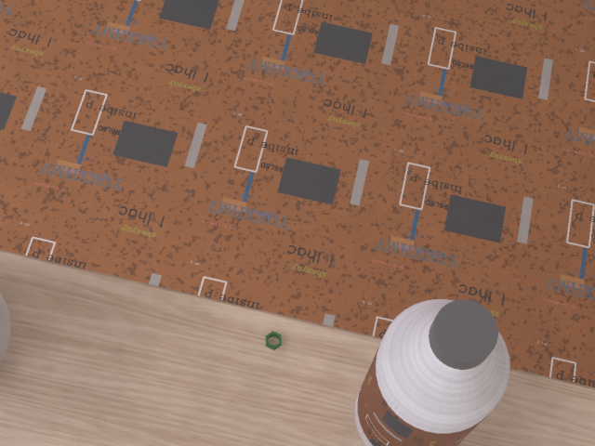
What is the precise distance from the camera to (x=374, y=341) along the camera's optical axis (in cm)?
64.1

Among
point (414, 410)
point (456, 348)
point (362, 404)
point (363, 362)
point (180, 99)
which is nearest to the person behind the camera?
point (456, 348)

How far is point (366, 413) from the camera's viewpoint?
57.7 centimetres

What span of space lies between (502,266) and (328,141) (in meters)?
0.313

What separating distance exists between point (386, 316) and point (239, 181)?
29.0 centimetres

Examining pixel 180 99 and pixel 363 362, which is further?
pixel 180 99

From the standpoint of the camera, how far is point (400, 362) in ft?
1.650

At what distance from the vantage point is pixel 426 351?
1.603ft

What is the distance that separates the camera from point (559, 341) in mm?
1421

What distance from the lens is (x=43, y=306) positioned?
0.638 m

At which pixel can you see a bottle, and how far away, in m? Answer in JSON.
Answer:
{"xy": [433, 375], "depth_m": 0.489}

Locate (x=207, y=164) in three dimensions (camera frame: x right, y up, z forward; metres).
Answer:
(-0.131, 0.085, 1.499)

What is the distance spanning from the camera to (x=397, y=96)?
1565 mm

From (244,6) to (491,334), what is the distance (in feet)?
4.007

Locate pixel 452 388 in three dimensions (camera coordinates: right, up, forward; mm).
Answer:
(74, -79, 490)

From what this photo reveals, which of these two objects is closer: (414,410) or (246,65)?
(414,410)

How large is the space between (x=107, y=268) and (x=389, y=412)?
94.9cm

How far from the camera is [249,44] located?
1.587 metres
